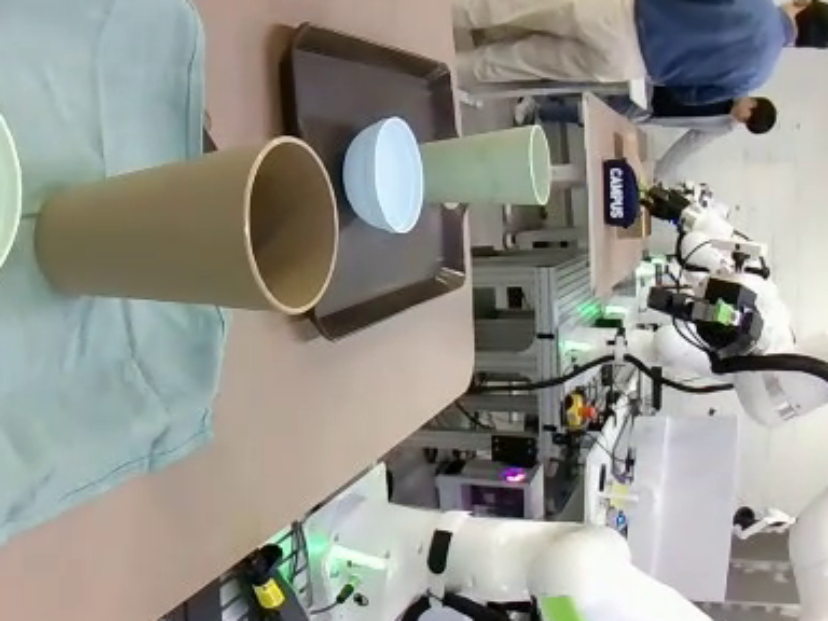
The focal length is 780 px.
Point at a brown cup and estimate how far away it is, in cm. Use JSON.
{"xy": [236, 225], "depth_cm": 35.2}
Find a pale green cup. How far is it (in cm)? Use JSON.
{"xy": [499, 167], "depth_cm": 78.8}
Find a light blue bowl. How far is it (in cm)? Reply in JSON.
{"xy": [384, 175], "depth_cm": 76.1}
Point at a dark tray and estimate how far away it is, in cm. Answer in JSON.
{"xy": [346, 80], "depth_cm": 80.7}
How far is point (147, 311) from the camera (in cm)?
55.4
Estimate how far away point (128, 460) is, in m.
0.55
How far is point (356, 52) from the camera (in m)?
0.80
